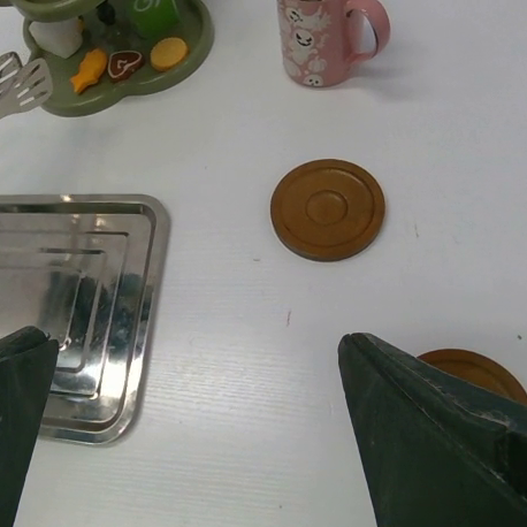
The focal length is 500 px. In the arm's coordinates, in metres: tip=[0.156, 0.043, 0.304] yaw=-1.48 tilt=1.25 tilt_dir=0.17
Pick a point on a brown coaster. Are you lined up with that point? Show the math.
Brown coaster: pixel (327, 198)
Spot straight below the gripper: (277, 420)
Error right in the image: about 0.059 m
Error up in the image: about 0.209 m
Image right, in the arm's axes = (cos(yaw), sin(yaw)) = (cos(-1.48), sin(-1.48)) = (0.091, -0.996)
Image up, in the arm's axes = (-sin(yaw), cos(yaw)) = (0.996, 0.091)
Move = error right * image right + error up * image up = 0.059 * (0.091, -0.996) + 0.209 * (0.996, 0.091) = (0.214, -0.040) m
Goal = tip + move = (0.156, 0.043) + (0.214, -0.040) = (0.370, 0.003) m
Distance to move = sqrt(0.214^2 + (-0.040)^2) = 0.218 m
Lined up (within 0.02 m)? 0.218 >= 0.02, so no
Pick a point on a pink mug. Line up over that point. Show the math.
Pink mug: pixel (320, 23)
Spot straight below the gripper: (277, 420)
Error right in the image: about 0.064 m
Error up in the image: about 0.354 m
Image right, in the arm's axes = (cos(yaw), sin(yaw)) = (cos(-1.48), sin(-1.48)) = (0.091, -0.996)
Image up, in the arm's axes = (-sin(yaw), cos(yaw)) = (0.996, 0.091)
Move = error right * image right + error up * image up = 0.064 * (0.091, -0.996) + 0.354 * (0.996, 0.091) = (0.358, -0.032) m
Goal = tip + move = (0.156, 0.043) + (0.358, -0.032) = (0.514, 0.011) m
Distance to move = sqrt(0.358^2 + (-0.032)^2) = 0.359 m
Lined up already (within 0.02 m)? 0.359 >= 0.02, so no
